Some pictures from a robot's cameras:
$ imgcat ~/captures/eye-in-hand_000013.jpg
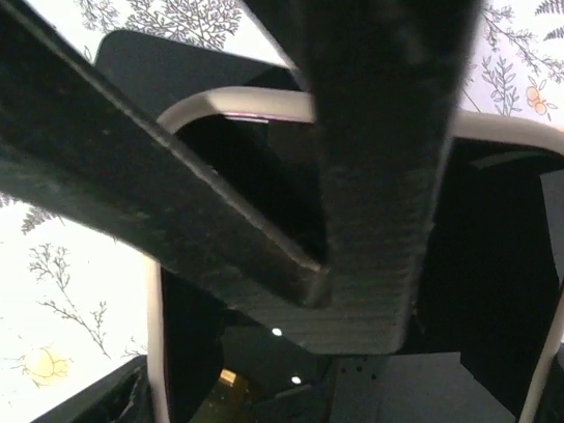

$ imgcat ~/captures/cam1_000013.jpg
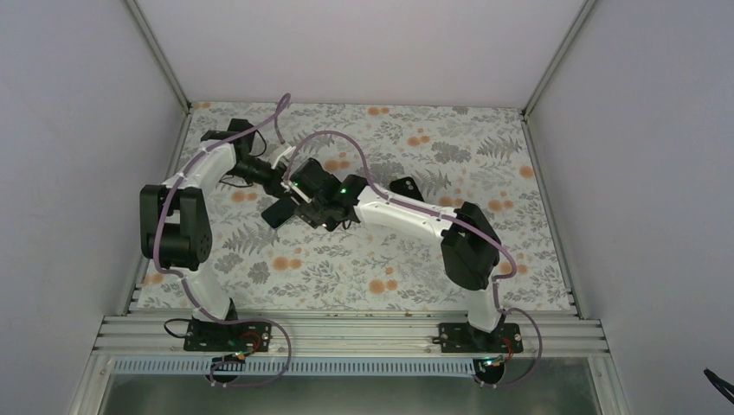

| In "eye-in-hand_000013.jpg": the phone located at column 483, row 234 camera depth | 0.075 meters |
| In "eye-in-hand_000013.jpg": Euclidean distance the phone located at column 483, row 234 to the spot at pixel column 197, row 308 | 0.053 meters |
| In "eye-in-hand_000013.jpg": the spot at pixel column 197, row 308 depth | 0.083 meters |
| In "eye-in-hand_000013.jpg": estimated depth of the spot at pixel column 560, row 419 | 0.078 meters |
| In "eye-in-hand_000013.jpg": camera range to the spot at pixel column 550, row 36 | 0.265 meters |
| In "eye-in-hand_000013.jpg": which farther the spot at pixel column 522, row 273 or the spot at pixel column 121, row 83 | the spot at pixel column 121, row 83 |
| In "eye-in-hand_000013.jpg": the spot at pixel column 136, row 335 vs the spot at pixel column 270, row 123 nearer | the spot at pixel column 270, row 123 |
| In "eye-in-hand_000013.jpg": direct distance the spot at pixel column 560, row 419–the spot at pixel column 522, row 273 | 0.031 meters |
